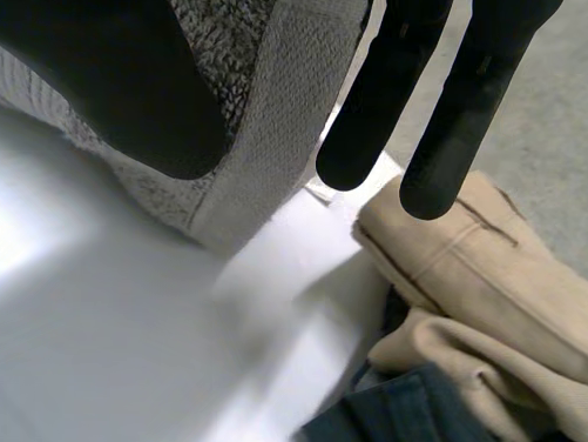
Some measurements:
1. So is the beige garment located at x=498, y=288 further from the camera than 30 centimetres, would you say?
No
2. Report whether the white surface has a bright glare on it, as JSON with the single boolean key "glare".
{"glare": true}
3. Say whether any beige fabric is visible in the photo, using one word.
Yes
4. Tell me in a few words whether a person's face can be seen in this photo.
No, no face is visible.
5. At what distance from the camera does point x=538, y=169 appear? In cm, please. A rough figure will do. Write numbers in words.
Fifty-nine centimetres
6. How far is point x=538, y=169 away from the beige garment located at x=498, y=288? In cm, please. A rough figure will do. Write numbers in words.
Forty-seven centimetres
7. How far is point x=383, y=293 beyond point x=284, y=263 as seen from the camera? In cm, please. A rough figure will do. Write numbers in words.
Five centimetres
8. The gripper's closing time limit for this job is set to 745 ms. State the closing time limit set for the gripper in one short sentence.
The gripper's closing time limit is 745 ms.
